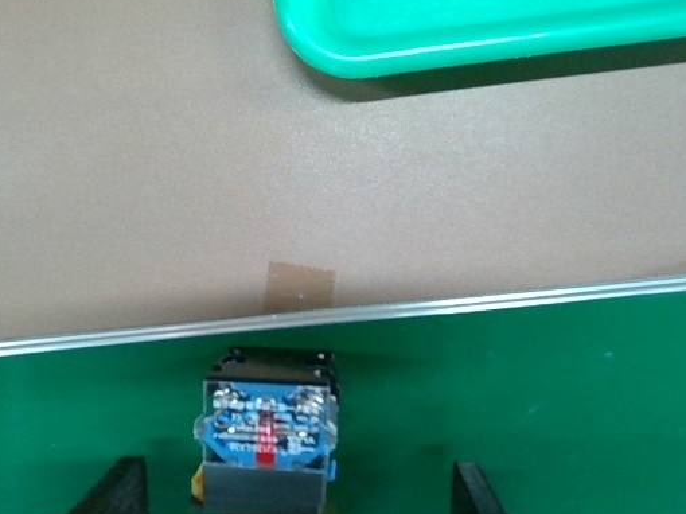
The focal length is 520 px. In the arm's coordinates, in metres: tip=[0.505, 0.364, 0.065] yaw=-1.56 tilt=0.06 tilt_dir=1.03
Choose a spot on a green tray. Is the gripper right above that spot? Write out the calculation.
Green tray: at (359, 19)
Spot straight below the gripper: (304, 474)
Offset right in the picture: about 0.019 m
Offset up in the picture: about 0.164 m
Picture right, in the arm's axes = (cos(yaw), sin(yaw)) = (cos(-1.56), sin(-1.56)) = (0.011, -1.000)
Picture up, in the arm's axes = (-sin(yaw), cos(yaw)) = (1.000, 0.011)
Move = offset right * picture right + offset up * picture up = 0.019 * (0.011, -1.000) + 0.164 * (1.000, 0.011) = (0.164, -0.017) m
New position = tip + move = (0.505, 0.364) + (0.164, -0.017) = (0.669, 0.347) m
Distance to move = sqrt(0.164^2 + (-0.017)^2) = 0.165 m
Lined up (within 0.02 m)? 0.165 >= 0.02, so no
